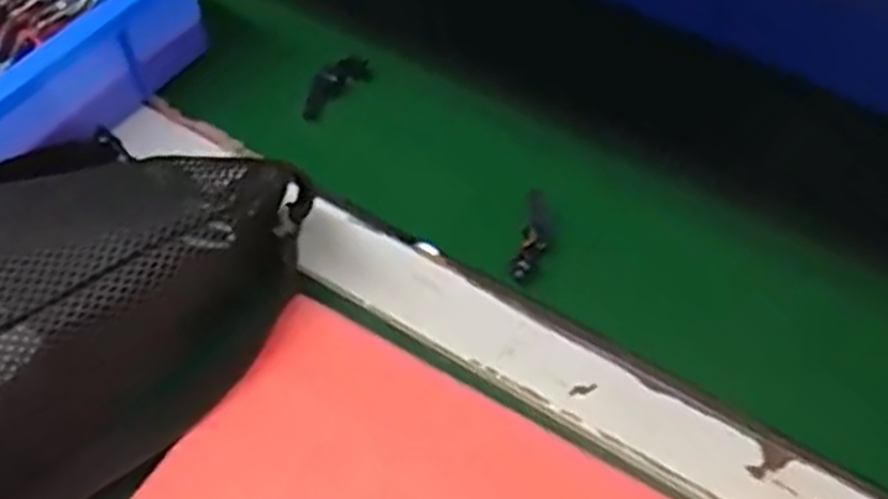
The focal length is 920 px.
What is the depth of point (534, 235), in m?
0.462
